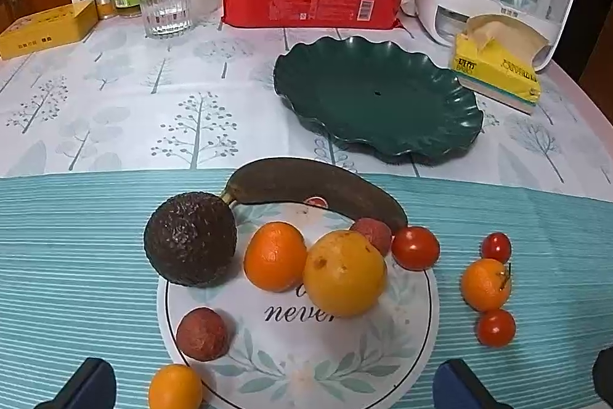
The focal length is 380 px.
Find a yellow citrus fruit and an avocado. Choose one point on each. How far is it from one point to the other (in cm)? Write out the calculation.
Yellow citrus fruit: pixel (345, 269), depth ≈ 22.2 cm
Avocado: pixel (191, 233), depth ≈ 22.7 cm
Difference across the image ≈ 9.5 cm
Depth difference = 22.7 - 22.2 = 0.5 cm
Straight-line distance = √(difference across the image² + depth difference²) = √(9.5² + 0.5²) = 9.5 cm
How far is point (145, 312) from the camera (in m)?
0.253
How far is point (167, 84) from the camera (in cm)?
41.4
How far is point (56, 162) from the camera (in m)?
0.338
